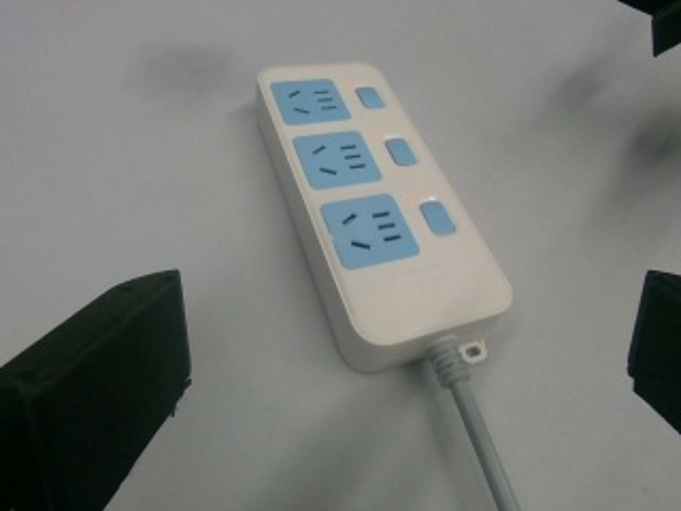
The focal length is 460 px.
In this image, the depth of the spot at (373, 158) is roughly 21.8 cm.
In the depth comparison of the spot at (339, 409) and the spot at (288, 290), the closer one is the spot at (339, 409).
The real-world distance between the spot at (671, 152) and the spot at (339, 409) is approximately 29.5 cm.
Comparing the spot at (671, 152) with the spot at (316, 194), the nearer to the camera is the spot at (316, 194).
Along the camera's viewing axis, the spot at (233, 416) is 17.2 cm out.
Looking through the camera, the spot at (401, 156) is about 22.1 cm away.
